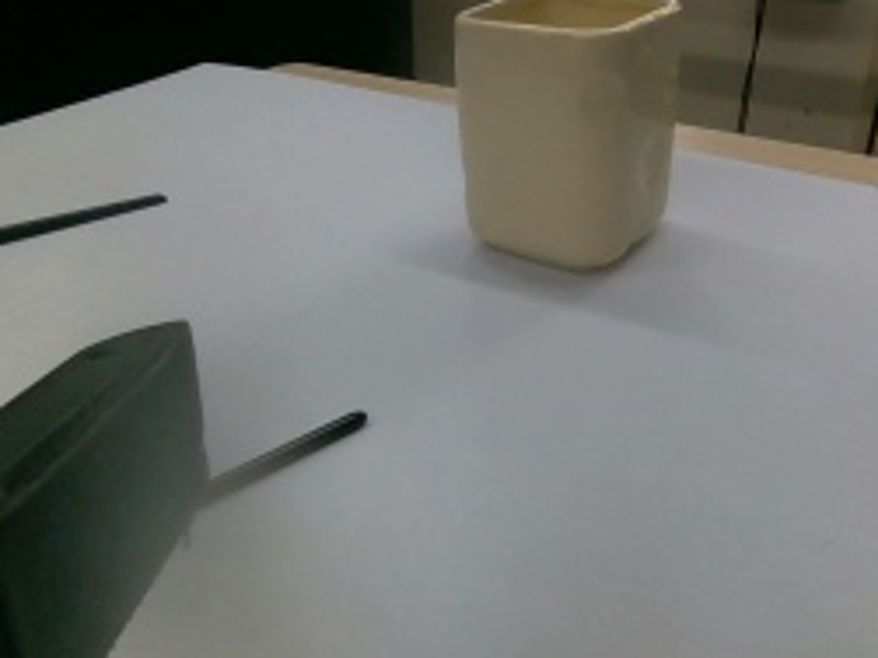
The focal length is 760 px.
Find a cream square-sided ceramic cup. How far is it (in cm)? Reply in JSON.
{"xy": [568, 50], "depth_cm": 29.5}
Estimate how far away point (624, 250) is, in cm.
35.0
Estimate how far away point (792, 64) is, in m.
1.427
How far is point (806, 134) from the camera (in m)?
1.478
